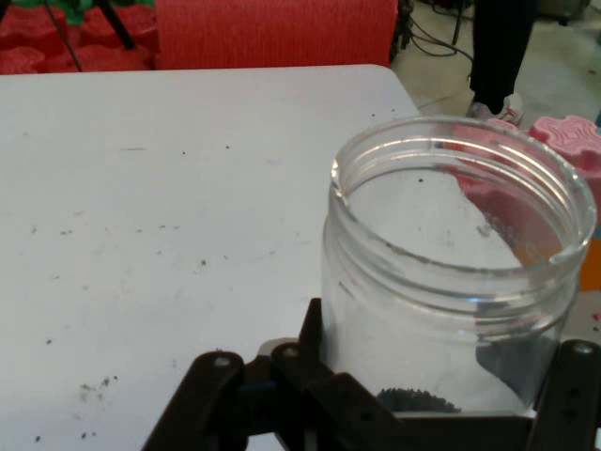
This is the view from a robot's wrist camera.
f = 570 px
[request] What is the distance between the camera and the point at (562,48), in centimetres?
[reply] About 216 centimetres
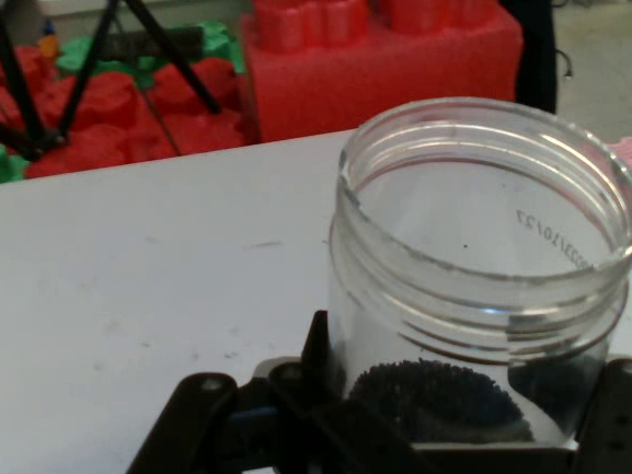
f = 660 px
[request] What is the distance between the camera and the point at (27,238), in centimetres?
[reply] About 60 centimetres
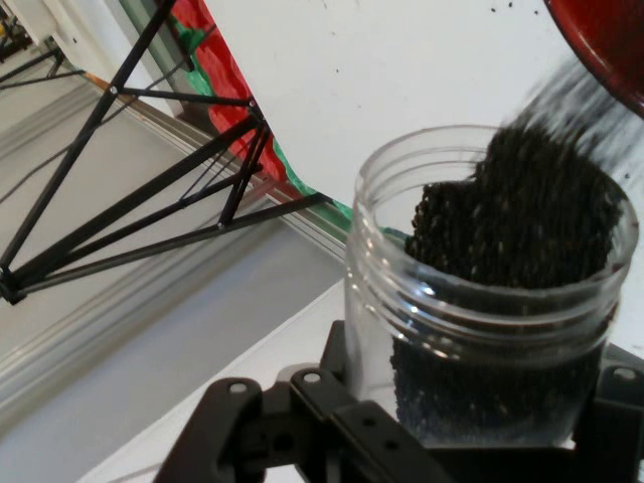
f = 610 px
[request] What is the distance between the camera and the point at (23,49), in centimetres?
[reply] About 280 centimetres
